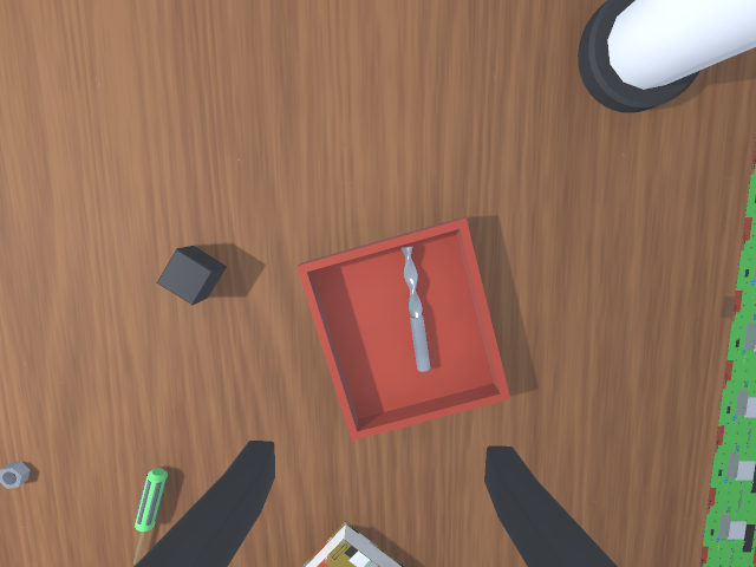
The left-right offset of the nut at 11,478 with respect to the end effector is 0.34 metres left.
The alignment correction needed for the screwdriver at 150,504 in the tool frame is 0.21 metres left and 0.18 metres down.
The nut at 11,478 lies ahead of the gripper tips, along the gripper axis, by 0.22 metres.
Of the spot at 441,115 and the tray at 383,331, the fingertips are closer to the tray at 383,331.
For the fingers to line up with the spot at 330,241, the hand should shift 0.04 metres left.
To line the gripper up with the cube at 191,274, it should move 0.15 metres left and 0.03 metres up.
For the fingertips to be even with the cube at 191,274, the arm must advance 0.20 metres.
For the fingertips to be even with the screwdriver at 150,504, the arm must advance 0.21 metres.
